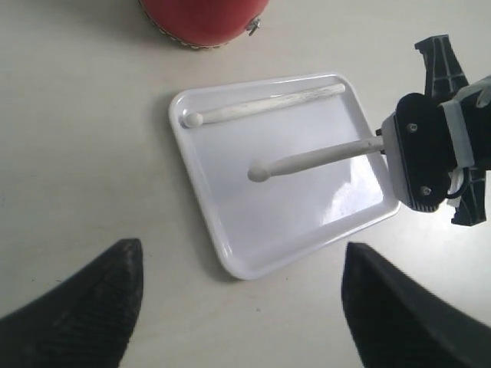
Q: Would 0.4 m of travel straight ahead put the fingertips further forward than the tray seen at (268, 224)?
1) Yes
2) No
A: 1)
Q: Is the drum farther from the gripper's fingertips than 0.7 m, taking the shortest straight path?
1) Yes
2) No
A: 2)
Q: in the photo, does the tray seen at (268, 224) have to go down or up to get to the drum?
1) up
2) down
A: 1)
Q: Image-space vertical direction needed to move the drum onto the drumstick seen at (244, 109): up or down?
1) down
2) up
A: 1)
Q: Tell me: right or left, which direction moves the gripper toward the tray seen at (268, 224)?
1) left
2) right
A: 2)
